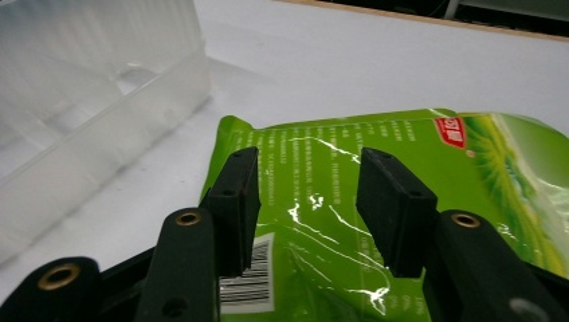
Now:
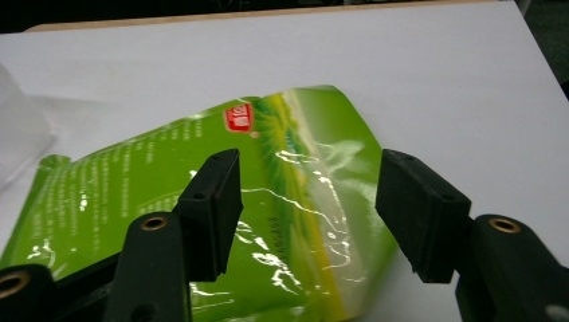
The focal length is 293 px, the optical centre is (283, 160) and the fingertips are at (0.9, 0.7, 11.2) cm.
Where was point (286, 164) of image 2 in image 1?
[510, 195]
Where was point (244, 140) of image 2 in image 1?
[460, 156]
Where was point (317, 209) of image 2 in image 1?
[562, 256]
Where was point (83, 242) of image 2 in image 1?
[284, 215]
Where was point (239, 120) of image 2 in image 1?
[452, 133]
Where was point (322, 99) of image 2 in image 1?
[538, 134]
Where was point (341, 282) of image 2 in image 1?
out of view
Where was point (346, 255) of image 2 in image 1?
out of view
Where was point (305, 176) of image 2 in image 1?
[535, 214]
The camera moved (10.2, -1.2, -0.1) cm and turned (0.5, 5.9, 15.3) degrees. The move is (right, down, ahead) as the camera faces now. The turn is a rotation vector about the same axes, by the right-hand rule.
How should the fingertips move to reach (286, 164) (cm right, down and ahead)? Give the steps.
Same point in image 1: (510, 195)
Lens distortion: small
Without the rotation = (510, 195) rotated by (-0.5, -5.9, -15.3) degrees = (467, 142)
Parallax in x = 467 − 286 = 181 px
Pixels from centre = 467 − 283 = 184 px
Depth = (focal length × move right − pixels from centre × move ahead) / parallax = (293 × 10.2 − 184 × (-0.1)) / 181 = (2988.6 − (-18.4)) / 181 = 3007 / 181 = 16.6 cm
Right of the camera = (x − centre x) × depth / focal length = (286 − 283) × 16.6 / 293 = 0.2 cm
Down from the camera = (y − centre y) × depth / focal length = (164 − 160) × 16.6 / 293 = 0.2 cm
From the fingertips = (right, down, depth) − fingertips = (0.2, 0.2, 16.6) − (0.9, 0.7, 11.2) = (-0.7, -0.5, 5.4) cm
Between the fingers? no
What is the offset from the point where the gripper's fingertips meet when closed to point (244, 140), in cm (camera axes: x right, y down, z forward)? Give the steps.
Same point in image 1: (460, 156)
Lens distortion: small
Without the rotation = (460, 156) rotated by (-0.5, -5.9, -15.3) degrees = (415, 118)
Parallax in x = 415 − 244 = 171 px
Pixels from centre = 415 − 283 = 132 px
Depth = (focal length × move right − pixels from centre × move ahead) / parallax = (293 × 10.2 − 132 × (-0.1)) / 171 = (2988.6 − (-13.2)) / 171 = 3001.8 / 171 = 17.6 cm
Right of the camera = (x − centre x) × depth / focal length = (244 − 283) × 17.6 / 293 = -2.3 cm
Down from the camera = (y − centre y) × depth / focal length = (140 − 160) × 17.6 / 293 = -1.2 cm
From the fingertips = (right, down, depth) − fingertips = (-2.3, -1.2, 17.6) − (0.9, 0.7, 11.2) = (-3.2, -1.9, 6.4) cm
Between the fingers? no
